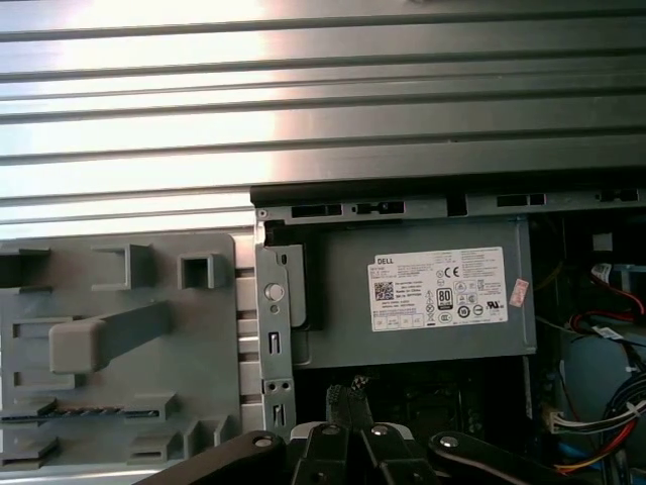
### What's the distance to the ram at (x=86, y=412) from the camera position? Round it.
That's 35 centimeters.

### How far away from the viewer does the surface at (x=164, y=367) sit? Round it.
Around 37 centimeters.

### What distance is the surface at (x=111, y=111) from the camera at? Round it.
The depth is 38 centimeters.

### Give me the depth of the surface at (x=84, y=412). Round it.
That's 35 centimeters.

### Judging from the image, how far is the surface at (x=206, y=273) from the ram at (x=86, y=412)? Round it.
About 16 centimeters, straight-line.

### What's the distance to the surface at (x=194, y=163) from the camera position? Round it.
Depth: 38 centimeters.

